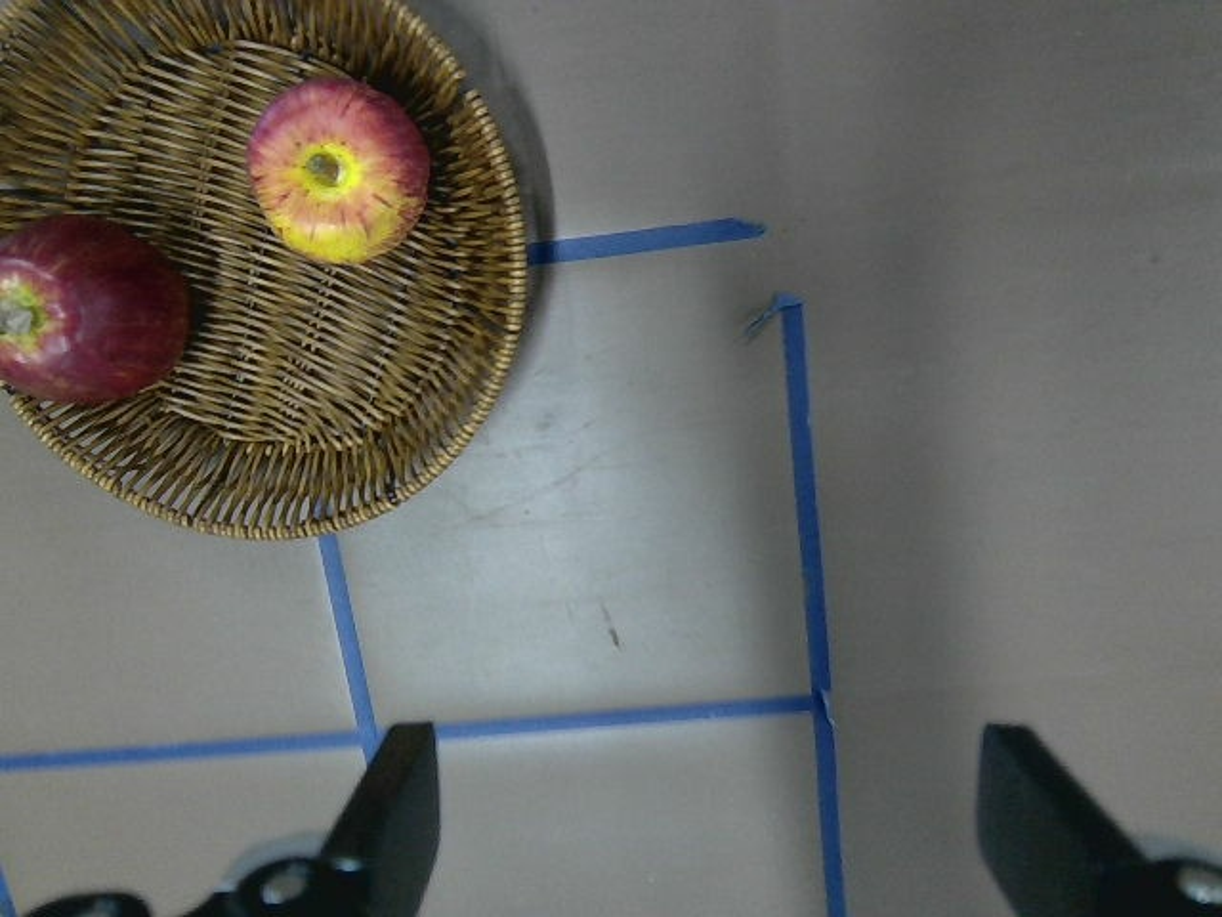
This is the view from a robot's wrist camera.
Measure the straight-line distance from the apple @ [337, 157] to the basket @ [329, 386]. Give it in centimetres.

roughly 11.2 cm

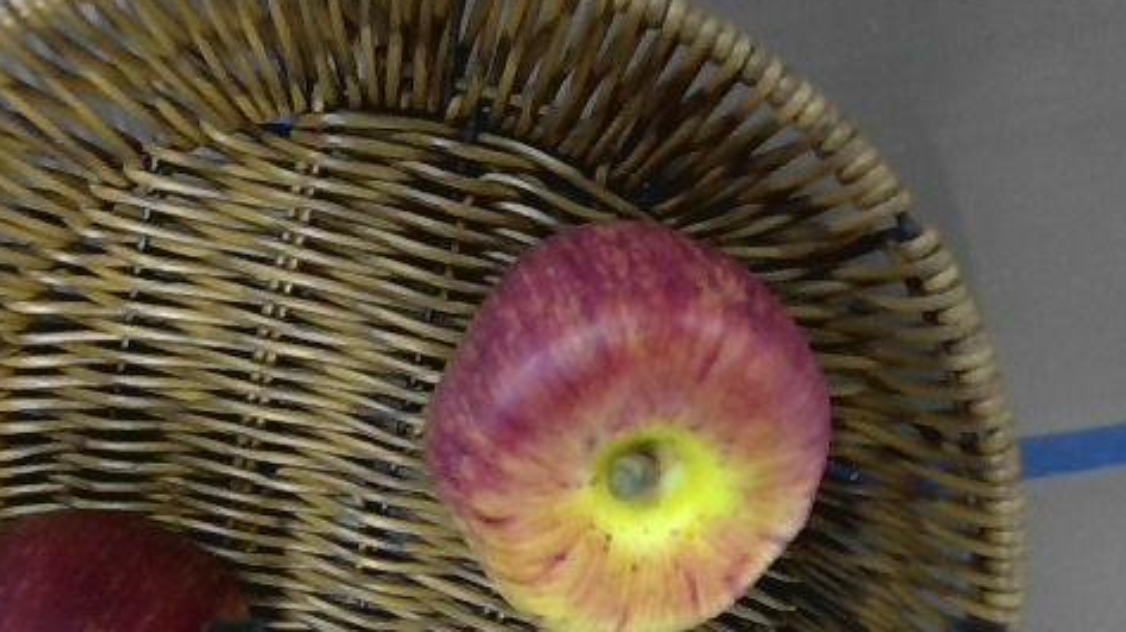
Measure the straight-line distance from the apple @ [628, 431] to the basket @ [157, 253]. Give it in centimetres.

roughly 11.2 cm

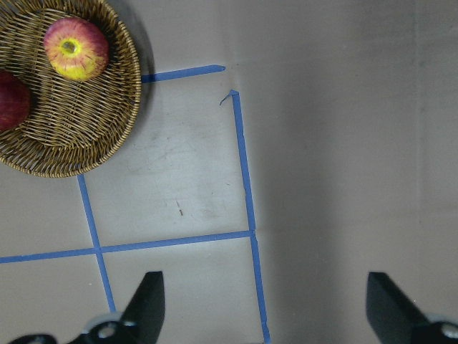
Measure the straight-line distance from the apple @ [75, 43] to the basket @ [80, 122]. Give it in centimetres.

roughly 10.9 cm

